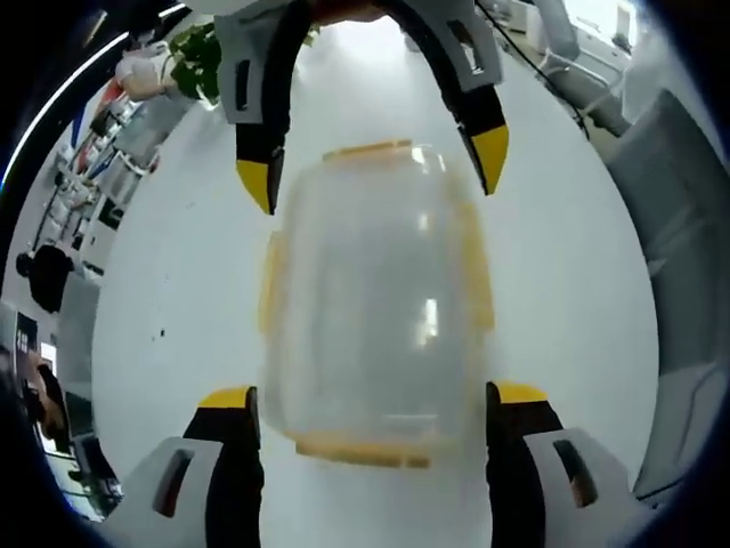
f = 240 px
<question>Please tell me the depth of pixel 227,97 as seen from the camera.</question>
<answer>~3.0 inches</answer>
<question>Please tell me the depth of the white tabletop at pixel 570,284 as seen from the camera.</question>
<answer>~5.8 inches</answer>
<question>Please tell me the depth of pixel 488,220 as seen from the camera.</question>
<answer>~7.2 inches</answer>
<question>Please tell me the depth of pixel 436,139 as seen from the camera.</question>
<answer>~8.9 inches</answer>
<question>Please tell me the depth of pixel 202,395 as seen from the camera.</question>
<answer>~7.4 inches</answer>
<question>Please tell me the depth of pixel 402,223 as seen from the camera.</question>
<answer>~7.9 inches</answer>
